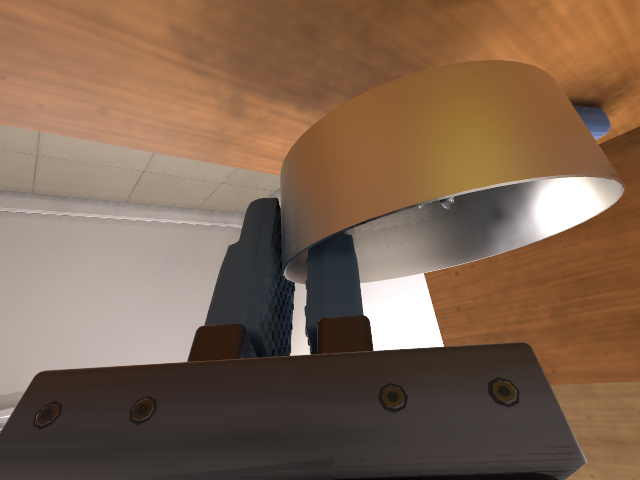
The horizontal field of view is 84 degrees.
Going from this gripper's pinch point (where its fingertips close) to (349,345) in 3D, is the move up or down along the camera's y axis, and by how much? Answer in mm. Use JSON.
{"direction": "down", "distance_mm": 23}

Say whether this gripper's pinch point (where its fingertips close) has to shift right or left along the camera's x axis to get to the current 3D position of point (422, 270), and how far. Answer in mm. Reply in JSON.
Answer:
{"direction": "right", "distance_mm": 53}

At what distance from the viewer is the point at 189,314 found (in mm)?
2005

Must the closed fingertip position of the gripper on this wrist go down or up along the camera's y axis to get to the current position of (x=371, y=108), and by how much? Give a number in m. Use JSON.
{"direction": "up", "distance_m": 0.029}

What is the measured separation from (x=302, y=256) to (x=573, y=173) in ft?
0.293

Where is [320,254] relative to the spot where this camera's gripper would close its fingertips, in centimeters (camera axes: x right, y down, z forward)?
(0.7, 0.5, -3.6)

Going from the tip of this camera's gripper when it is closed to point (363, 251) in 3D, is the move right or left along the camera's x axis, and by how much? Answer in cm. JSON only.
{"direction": "right", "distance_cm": 2.6}

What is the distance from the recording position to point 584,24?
0.142m

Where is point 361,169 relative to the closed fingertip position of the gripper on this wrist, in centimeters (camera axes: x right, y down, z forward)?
(1.6, -1.5, -5.1)

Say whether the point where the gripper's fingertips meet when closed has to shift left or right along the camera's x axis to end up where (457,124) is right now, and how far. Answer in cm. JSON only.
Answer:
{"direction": "right", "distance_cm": 3.5}

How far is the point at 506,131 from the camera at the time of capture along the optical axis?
74 mm

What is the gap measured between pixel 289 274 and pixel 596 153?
89mm

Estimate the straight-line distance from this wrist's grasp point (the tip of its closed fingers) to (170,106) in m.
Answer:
0.075

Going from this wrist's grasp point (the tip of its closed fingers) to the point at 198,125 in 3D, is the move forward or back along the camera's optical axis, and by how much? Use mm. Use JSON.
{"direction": "forward", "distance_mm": 25}

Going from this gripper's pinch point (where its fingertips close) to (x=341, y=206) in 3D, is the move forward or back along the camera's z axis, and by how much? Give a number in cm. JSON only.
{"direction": "back", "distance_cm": 5.0}

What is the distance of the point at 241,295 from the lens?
0.087m

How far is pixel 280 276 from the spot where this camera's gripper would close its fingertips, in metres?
0.024

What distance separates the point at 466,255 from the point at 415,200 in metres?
0.098

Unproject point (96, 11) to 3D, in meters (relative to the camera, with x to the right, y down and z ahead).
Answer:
(-0.063, -0.064, 0.101)

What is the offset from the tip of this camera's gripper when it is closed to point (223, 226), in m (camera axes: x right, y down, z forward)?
(-0.622, -0.087, 2.198)
